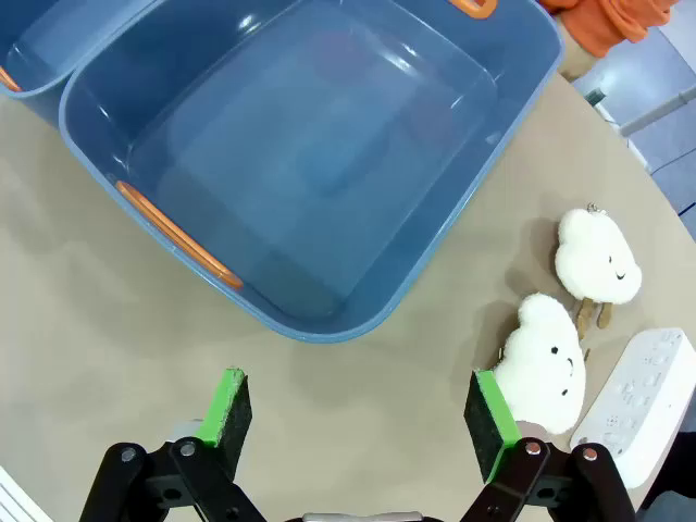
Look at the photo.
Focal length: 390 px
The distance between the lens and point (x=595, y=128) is 31.8 cm.
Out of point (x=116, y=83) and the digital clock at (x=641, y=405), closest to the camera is point (x=116, y=83).
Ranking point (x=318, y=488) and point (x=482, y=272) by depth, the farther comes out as point (x=482, y=272).
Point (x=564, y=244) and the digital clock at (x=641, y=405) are 14.2 cm apart.
